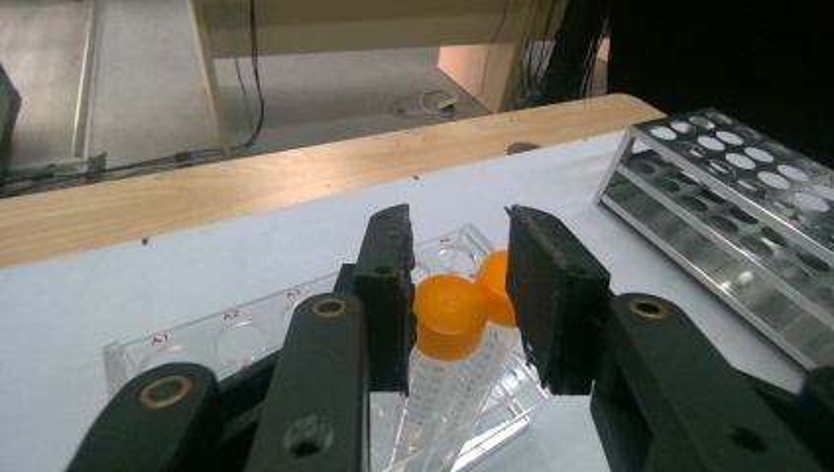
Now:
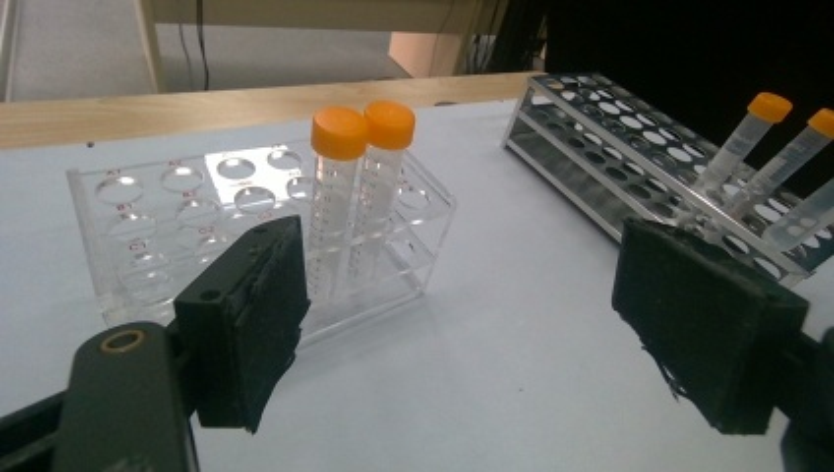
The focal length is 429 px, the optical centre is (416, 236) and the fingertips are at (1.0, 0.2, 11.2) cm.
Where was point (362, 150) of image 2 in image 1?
[479, 341]
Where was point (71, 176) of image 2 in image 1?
[110, 353]
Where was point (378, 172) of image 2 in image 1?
[494, 343]
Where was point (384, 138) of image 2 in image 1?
[501, 312]
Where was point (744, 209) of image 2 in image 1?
out of view
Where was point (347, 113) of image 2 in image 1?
[455, 289]
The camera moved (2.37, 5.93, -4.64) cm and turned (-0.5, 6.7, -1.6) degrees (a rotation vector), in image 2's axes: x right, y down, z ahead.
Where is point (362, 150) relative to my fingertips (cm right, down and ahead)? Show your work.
In image 1: (479, 341)
Lens distortion: small
With the camera's turn undone = (479, 341) rotated by (0.5, -6.7, 1.6) degrees = (425, 337)
Parallax in y = 337 − 150 = 187 px
Pixels from centre = 337 − 236 = 101 px
Depth = (focal length × move down − pixels from centre × move ahead) ÷ parallax = (429 × 5.93 − 101 × (-4.64)) ÷ 187 = (2543.97 − (-468.64)) ÷ 187 = 3012.61 ÷ 187 = 16.1 cm
Right of the camera = (x − centre x) × depth ÷ focal length = (362 − 416) × 16.1 ÷ 429 = -2.0 cm
Down from the camera = (y − centre y) × depth ÷ focal length = (150 − 236) × 16.1 ÷ 429 = -3.2 cm
From the fingertips = (right, down, depth) − fingertips = (-2.0, -3.2, 16.1) − (1.0, 0.2, 11.2) = (-3.0, -3.4, 4.9) cm
Is that point where the fingertips would close? no
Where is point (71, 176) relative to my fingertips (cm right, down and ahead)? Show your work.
In image 1: (110, 353)
Lens distortion: small
With the camera's turn undone = (110, 353) rotated by (0.5, -6.7, 1.6) degrees = (24, 350)
Parallax in y = 350 − 176 = 174 px
Pixels from centre = 350 − 236 = 114 px
Depth = (focal length × move down − pixels from centre × move ahead) ÷ parallax = (429 × 5.93 − 114 × (-4.64)) ÷ 174 = (2543.97 − (-528.96)) ÷ 174 = 3072.93 ÷ 174 = 17.7 cm
Right of the camera ≈ -14.4 cm
Down from the camera ≈ -2.5 cm
From the fingertips = (right, down, depth) − fingertips = (-14.4, -2.5, 17.7) − (1.0, 0.2, 11.2) = (-15.4, -2.7, 6.5) cm
Is that point where the fingertips would close? no
